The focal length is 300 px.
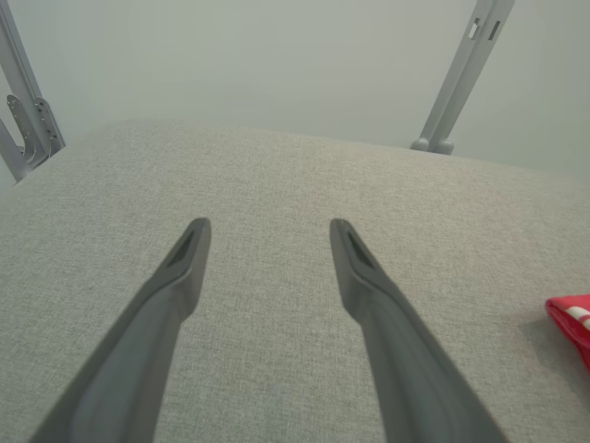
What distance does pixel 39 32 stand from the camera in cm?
52.0

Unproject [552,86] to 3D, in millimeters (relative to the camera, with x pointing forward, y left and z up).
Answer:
(673, -553, 290)

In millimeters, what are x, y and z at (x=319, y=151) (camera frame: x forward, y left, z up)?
(365, -29, 84)

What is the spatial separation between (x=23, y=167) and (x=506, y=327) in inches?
34.39

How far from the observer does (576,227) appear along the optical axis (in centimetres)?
32.7

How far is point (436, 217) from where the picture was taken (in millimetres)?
300

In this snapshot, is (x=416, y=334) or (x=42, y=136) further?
(x=42, y=136)

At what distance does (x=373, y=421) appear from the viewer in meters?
0.174

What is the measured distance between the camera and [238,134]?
1.233 feet

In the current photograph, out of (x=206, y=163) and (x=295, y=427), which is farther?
(x=206, y=163)

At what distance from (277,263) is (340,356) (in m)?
0.078

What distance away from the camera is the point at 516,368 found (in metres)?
0.207

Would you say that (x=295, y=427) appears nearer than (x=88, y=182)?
Yes

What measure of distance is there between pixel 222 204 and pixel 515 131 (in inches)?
30.82

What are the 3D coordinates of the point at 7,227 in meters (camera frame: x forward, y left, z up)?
(0.228, 0.245, -0.006)

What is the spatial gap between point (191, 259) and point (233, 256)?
0.147 meters

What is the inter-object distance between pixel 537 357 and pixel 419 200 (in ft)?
0.510

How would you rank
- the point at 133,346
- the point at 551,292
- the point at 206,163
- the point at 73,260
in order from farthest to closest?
the point at 206,163 → the point at 551,292 → the point at 73,260 → the point at 133,346

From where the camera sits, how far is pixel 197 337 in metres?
0.187

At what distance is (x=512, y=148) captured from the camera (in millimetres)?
783

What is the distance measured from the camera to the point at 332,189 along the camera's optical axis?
0.311m

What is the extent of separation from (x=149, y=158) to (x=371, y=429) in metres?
0.310

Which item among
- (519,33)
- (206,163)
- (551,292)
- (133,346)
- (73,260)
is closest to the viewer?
(133,346)
